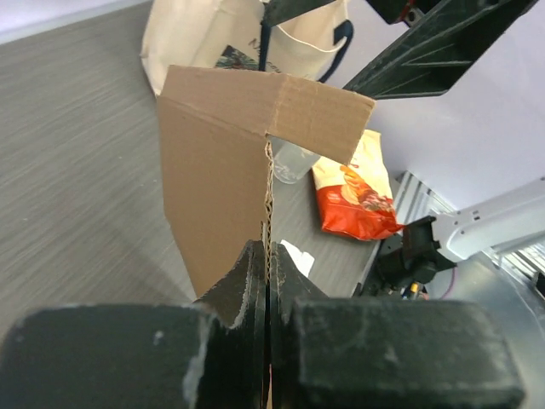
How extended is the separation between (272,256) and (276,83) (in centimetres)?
7.5

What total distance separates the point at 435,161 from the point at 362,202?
10.45 inches

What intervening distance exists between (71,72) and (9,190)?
0.24 m

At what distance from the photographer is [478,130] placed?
0.69 m

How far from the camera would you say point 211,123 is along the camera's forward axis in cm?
18.2

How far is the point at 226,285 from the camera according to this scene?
92mm

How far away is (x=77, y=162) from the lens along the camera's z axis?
1.581 ft

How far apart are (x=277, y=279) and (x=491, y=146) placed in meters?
0.77

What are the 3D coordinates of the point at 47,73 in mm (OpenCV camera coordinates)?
(-364, -213, 532)

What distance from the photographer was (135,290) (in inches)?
17.01

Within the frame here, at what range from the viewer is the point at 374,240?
65.8cm

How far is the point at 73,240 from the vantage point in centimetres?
42.9

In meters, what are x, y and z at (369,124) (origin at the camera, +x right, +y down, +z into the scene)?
(0.229, -0.195, 0.797)

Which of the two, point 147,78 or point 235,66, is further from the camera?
point 147,78

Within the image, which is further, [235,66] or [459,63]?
[235,66]

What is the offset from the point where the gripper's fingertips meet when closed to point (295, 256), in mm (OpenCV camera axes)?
(41, 66, 411)

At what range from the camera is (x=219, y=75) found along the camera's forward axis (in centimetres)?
18.0

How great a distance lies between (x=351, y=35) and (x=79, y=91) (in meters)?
0.45

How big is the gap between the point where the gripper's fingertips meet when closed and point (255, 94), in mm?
70

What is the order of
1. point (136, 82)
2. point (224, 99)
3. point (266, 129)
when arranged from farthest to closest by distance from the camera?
point (136, 82), point (224, 99), point (266, 129)

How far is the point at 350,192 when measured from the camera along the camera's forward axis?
0.64m

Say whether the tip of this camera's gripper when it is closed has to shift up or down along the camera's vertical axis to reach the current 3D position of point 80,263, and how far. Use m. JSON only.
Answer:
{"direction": "down", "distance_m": 0.054}

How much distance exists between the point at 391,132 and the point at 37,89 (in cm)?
69.7

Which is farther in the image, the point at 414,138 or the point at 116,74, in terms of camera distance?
the point at 414,138

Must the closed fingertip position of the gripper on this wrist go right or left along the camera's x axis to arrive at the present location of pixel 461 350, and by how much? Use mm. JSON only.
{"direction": "right", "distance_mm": 21}

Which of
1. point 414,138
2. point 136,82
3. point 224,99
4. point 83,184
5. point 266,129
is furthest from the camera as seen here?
point 414,138

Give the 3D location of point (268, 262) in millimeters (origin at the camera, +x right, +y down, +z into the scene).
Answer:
(-2, 19, 111)
